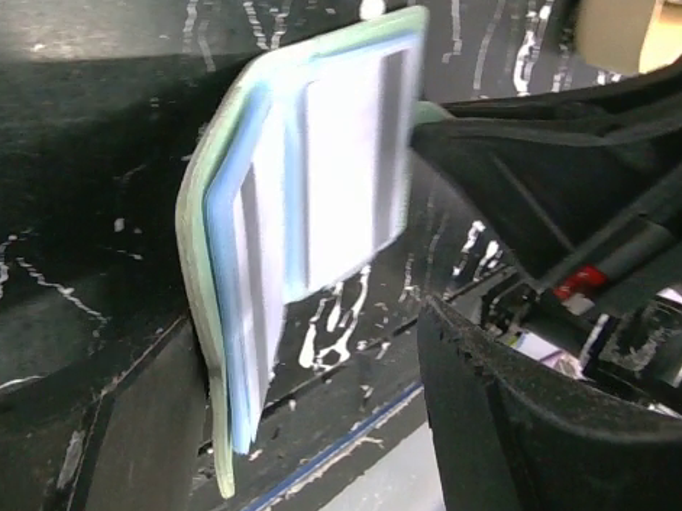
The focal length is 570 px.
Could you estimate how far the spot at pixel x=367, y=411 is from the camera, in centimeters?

The depth is 35.8 centimeters.

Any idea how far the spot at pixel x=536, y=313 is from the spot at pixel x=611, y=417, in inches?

approx 17.1 inches

